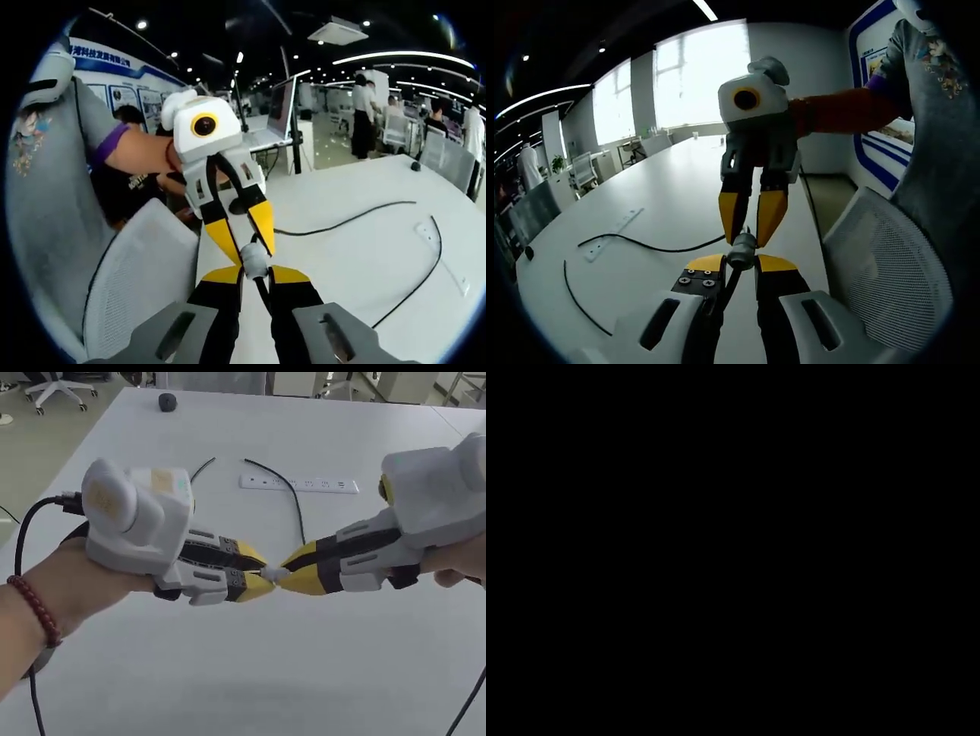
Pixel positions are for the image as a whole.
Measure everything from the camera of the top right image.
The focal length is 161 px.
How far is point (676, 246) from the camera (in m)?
0.353
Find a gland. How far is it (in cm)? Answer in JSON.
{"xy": [742, 251], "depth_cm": 10.9}
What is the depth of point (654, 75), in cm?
234.4
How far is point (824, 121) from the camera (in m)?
0.236
